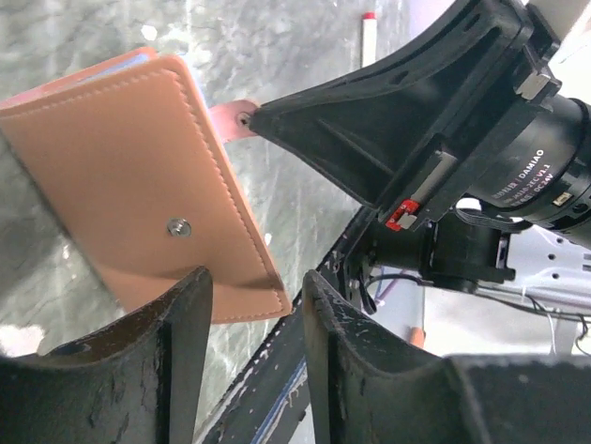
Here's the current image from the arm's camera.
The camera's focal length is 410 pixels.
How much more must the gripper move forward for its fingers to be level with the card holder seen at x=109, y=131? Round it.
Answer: 2 cm.
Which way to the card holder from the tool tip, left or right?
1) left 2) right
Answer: 1
